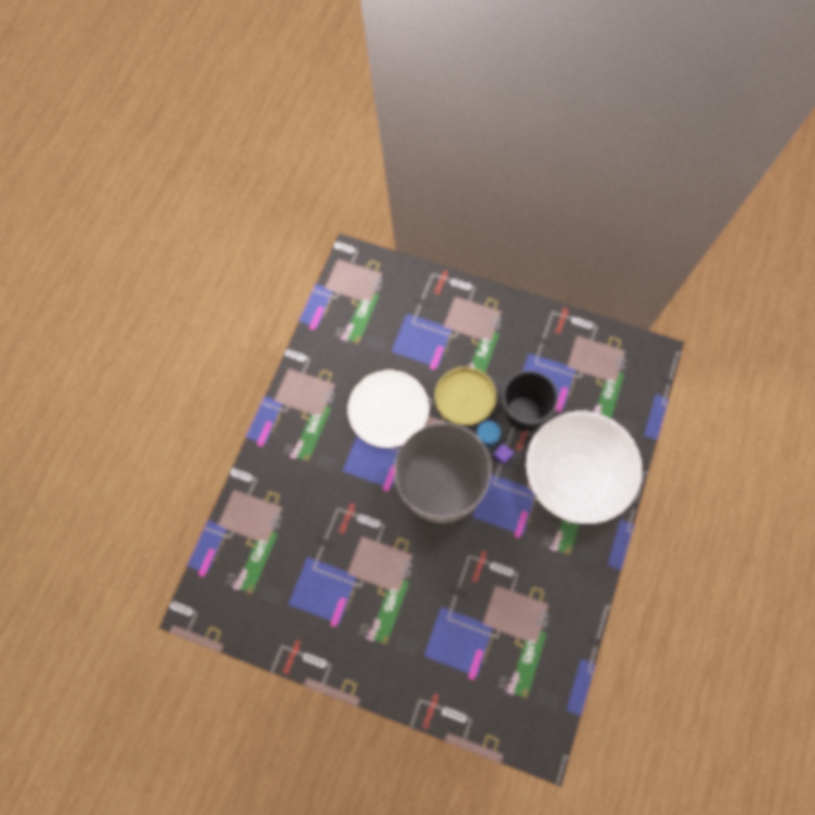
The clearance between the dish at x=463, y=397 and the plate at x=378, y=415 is 0.6 inches.
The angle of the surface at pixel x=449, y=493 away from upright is 90°.
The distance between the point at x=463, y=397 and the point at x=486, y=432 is 3.3 inches.
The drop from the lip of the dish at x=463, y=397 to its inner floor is 0.5 inches.
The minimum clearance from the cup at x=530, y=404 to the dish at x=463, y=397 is 0.7 inches.
